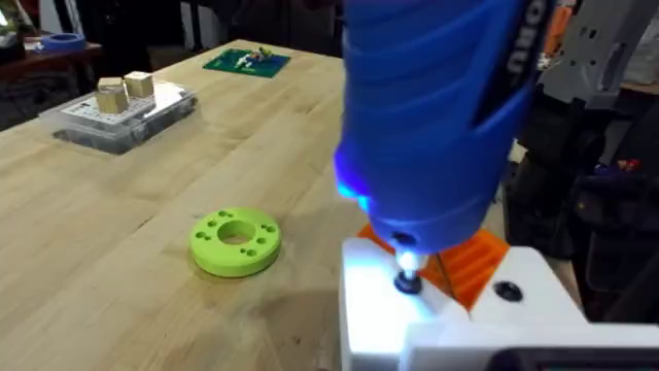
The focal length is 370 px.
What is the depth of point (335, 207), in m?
0.460
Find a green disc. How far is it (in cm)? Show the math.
Pixel: (235, 244)
Edges: (189, 242), (280, 242)
Size in pixels = 280 − 189 = 91 px
Actual size ≈ 8.7 cm
Depth = focal length × actual size ÷ size in pixels = 370 × 8.7 ÷ 91 = 35.4 cm
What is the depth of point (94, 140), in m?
0.526
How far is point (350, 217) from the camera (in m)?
0.445
